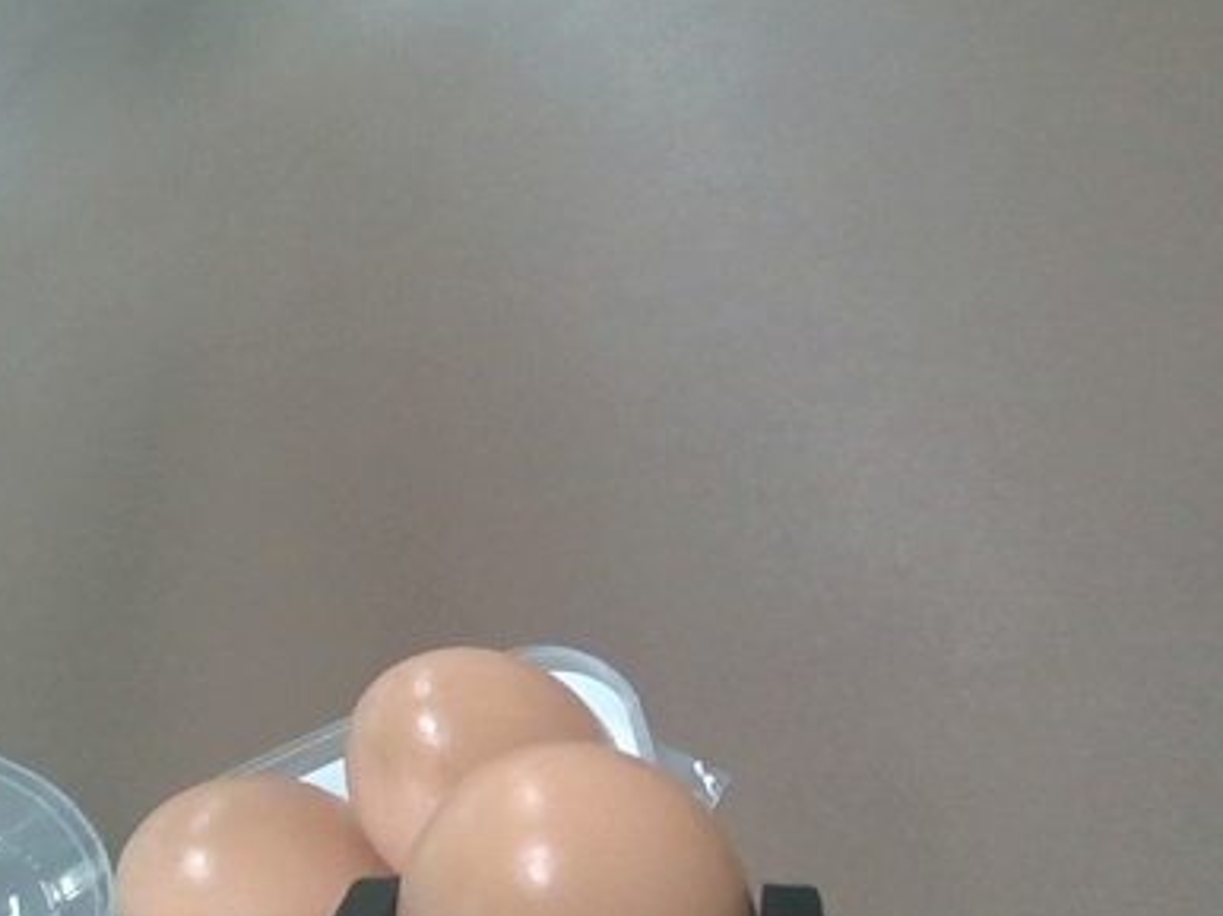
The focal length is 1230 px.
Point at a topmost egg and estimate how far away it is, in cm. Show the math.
Position in the image: (457, 705)
Edge pixels: (348, 798), (548, 675)
Size in pixels = √((548 - 348)² + (798 - 675)²) = 235 px
True size ≈ 3.8 cm
Depth = focal length × true size / size in pixels = 1230 × 3.8 / 235 = 19.9 cm
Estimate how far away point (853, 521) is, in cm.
28.0
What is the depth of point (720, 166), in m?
0.402
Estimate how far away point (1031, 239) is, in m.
0.325
